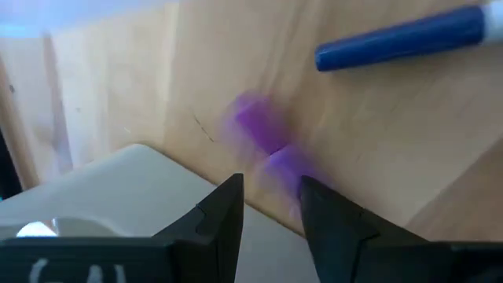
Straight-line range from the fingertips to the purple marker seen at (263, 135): 1.0 inches.
